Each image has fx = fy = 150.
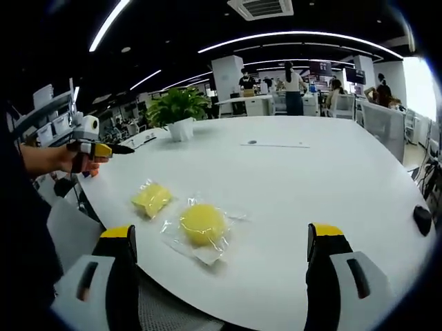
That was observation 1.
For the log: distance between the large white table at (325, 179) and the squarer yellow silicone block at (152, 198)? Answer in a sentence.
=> Measured in 3D, the distance from the large white table at (325, 179) to the squarer yellow silicone block at (152, 198) is 45.5 cm.
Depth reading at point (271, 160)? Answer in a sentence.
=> From the viewpoint of this photo, point (271, 160) is 46.4 cm away.
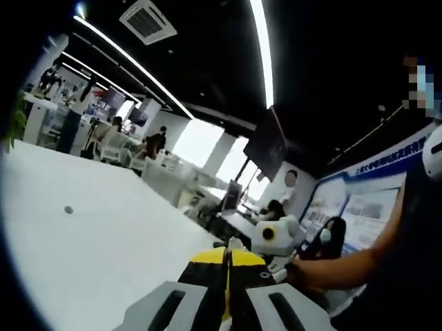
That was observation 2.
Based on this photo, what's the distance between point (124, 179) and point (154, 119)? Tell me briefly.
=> distance from point (124, 179) to point (154, 119) is roughly 598.3 cm
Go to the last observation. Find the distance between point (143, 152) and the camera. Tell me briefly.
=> The distance between the lens and point (143, 152) is 246.3 cm.
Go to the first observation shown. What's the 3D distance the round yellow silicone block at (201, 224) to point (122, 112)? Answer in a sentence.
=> The vector from the round yellow silicone block at (201, 224) to point (122, 112) has a length of 671.4 cm.
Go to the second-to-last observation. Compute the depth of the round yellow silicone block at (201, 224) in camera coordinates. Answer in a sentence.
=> The distance from the camera to the round yellow silicone block at (201, 224) is 23.9 cm.
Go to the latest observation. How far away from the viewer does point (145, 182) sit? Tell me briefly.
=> From the lens, point (145, 182) is about 107.9 cm away.
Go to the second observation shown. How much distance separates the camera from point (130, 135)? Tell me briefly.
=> Looking through the camera, point (130, 135) is about 296.1 cm away.
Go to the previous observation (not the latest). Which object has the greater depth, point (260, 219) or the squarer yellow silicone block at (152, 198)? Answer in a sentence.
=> Of the two, point (260, 219) and the squarer yellow silicone block at (152, 198), the farther is the squarer yellow silicone block at (152, 198).
